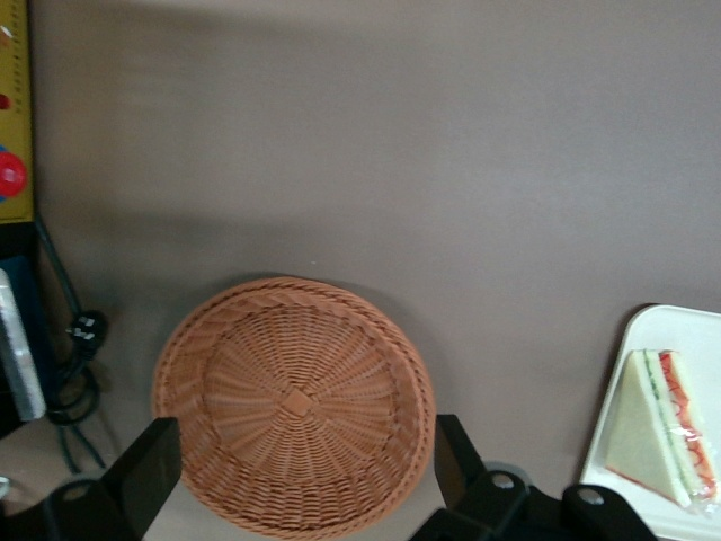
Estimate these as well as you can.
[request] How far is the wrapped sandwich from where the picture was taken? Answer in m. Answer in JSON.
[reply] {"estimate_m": 0.406}
